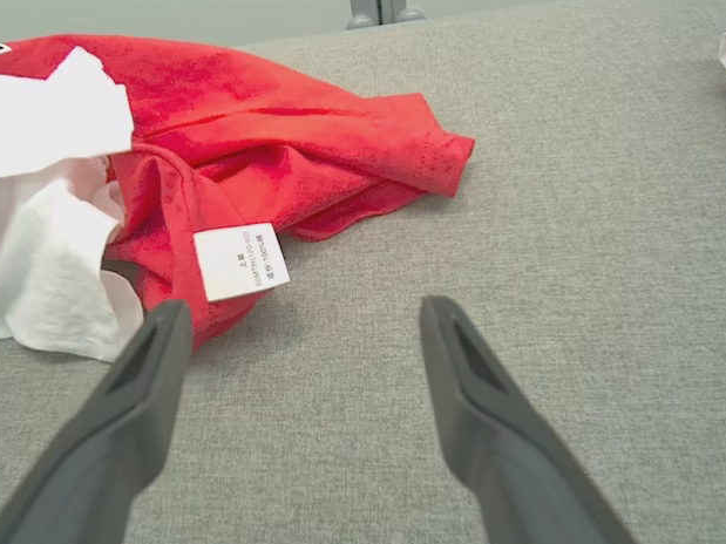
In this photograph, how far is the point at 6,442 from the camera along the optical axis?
0.22 metres

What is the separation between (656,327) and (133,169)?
0.700ft

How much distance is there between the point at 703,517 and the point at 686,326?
0.07 m

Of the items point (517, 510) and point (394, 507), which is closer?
point (517, 510)

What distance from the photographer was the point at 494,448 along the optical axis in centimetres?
8.2

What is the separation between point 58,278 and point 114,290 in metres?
0.02

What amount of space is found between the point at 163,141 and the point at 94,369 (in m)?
0.11

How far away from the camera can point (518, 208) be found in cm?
27.3

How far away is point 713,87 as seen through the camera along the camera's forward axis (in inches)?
12.84

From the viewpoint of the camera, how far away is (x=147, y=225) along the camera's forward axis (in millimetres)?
241

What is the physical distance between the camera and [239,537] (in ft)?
0.63

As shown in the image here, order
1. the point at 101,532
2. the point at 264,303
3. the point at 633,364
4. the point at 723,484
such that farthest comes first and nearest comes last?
the point at 264,303 > the point at 633,364 > the point at 723,484 > the point at 101,532

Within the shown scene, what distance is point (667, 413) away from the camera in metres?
0.21

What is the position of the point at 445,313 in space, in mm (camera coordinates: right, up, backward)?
(14, -7, -103)

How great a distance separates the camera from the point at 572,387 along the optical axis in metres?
0.21

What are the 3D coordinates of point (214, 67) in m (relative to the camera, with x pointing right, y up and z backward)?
(-0.075, 0.103, -0.283)

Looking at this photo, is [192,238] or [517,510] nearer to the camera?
[517,510]

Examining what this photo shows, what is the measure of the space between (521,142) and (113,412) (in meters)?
0.27

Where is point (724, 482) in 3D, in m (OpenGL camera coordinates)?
(0.110, -0.065, -0.191)

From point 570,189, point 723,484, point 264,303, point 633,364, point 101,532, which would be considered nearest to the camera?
point 101,532

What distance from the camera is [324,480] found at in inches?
7.88

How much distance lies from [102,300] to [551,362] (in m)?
0.17

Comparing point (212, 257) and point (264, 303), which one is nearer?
point (212, 257)
